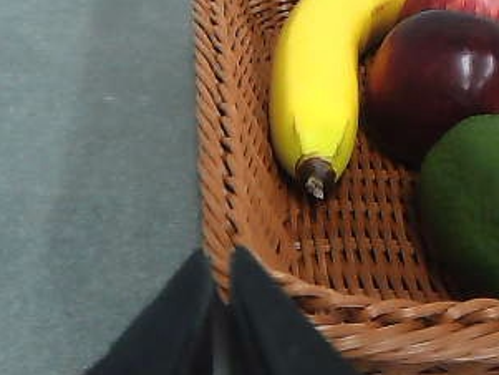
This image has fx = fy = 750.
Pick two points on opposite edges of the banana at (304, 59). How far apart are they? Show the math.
True size ≈ 4.3 cm
Endpoints: (272, 48), (359, 80)
Apparent size = √((359 − 272)² + (80 − 48)²) = 93 px
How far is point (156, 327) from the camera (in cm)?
9.5
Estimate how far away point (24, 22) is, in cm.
43.0
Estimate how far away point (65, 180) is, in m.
0.316
